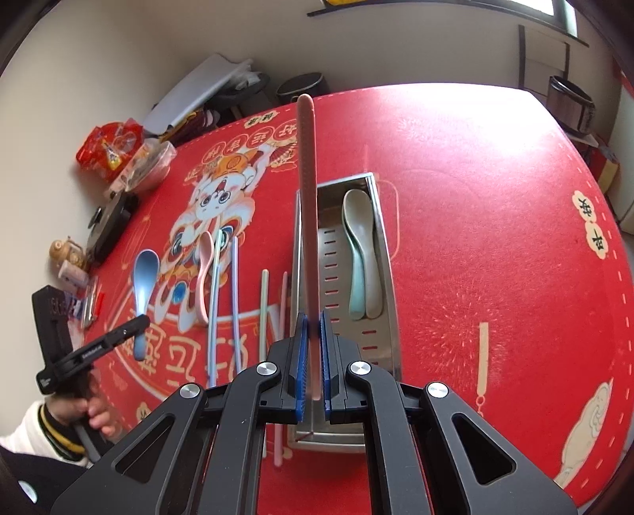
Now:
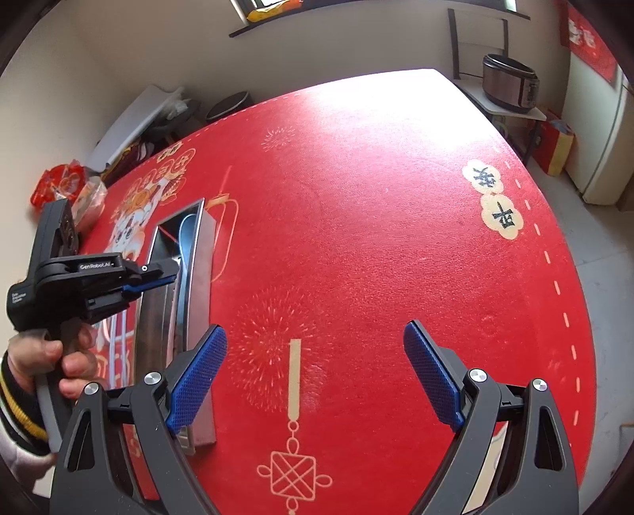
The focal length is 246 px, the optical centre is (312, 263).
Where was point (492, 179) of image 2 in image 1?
[589, 210]
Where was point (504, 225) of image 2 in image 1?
[598, 247]
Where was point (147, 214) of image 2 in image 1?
[251, 179]
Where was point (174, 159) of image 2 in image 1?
[273, 127]
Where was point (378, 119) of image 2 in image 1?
[504, 135]
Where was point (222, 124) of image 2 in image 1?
[330, 100]
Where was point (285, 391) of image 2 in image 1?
[476, 369]
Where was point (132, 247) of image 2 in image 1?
[235, 212]
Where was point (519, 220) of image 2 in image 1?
[605, 245]
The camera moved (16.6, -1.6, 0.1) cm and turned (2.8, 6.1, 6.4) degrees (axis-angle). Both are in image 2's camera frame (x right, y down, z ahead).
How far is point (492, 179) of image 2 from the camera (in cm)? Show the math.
Match in image 1: (589, 210)
Lens distortion: too large to triangulate
Depth by eye ≈ 21.0 cm
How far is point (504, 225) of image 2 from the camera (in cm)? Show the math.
Match in image 1: (598, 247)
Lens distortion: too large to triangulate
Depth by eye ≈ 18.5 cm
